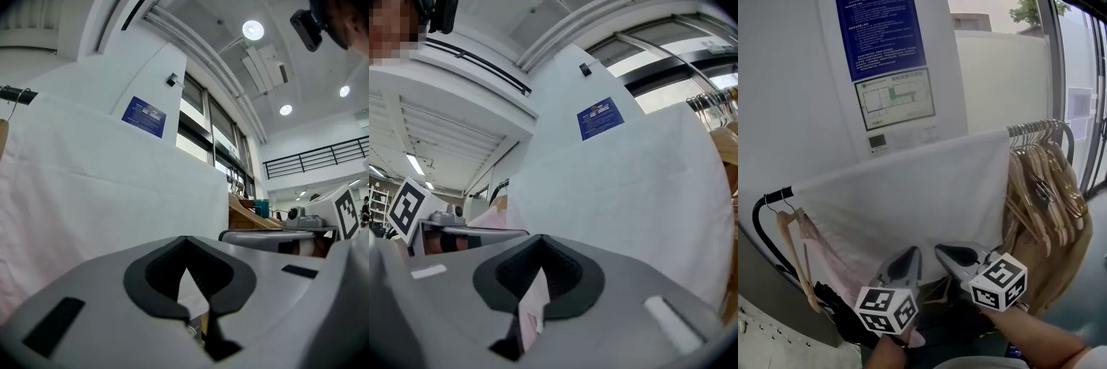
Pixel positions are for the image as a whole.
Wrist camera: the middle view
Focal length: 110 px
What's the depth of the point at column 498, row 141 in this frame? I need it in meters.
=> 1.676 m.
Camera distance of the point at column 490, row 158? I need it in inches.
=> 80.2 in.
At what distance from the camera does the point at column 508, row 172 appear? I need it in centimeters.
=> 151.0 cm.
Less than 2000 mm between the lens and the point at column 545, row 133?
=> Yes.
